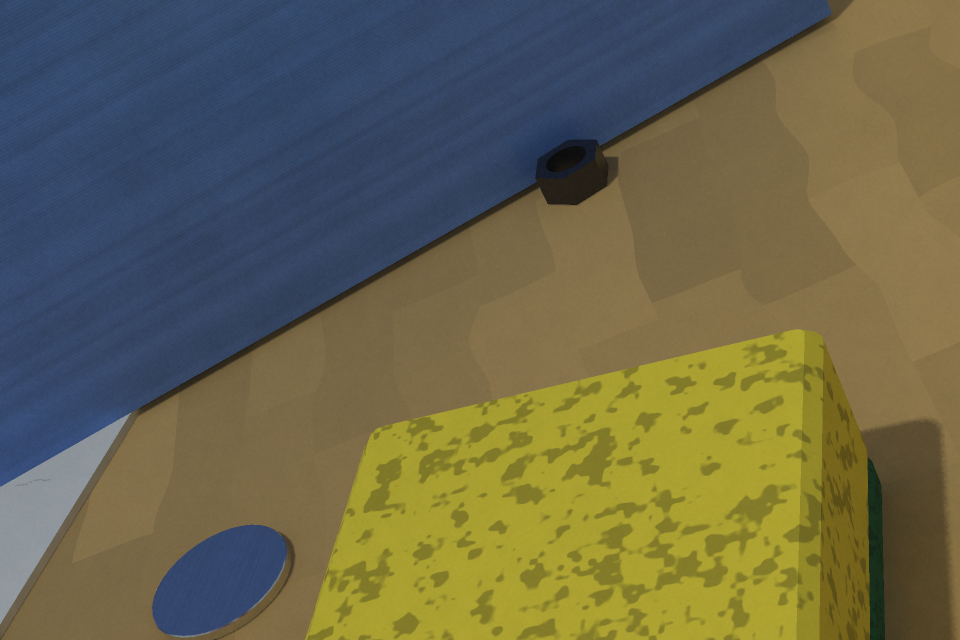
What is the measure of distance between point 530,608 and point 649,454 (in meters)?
0.028

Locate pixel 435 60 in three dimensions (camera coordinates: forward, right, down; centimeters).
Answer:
(35.2, -0.9, -5.0)

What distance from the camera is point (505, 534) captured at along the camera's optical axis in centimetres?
23.7

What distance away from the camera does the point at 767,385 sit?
0.784 ft

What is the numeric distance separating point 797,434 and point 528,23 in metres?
0.148

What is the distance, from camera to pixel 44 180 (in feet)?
1.109

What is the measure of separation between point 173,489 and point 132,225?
0.169 ft

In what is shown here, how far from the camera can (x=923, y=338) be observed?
0.283m

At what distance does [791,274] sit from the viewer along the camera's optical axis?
0.311 meters

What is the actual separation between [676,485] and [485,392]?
0.094 metres

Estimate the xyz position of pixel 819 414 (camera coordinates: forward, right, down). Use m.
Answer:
(0.233, 0.044, 0.012)

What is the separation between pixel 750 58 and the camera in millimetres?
372

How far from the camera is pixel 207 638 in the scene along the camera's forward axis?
29.7 cm

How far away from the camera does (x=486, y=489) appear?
24.7 centimetres

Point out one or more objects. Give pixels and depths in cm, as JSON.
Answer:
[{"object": "nut", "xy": [572, 172], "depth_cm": 35.6}]

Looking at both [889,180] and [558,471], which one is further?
[889,180]

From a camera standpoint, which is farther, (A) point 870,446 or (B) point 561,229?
(B) point 561,229
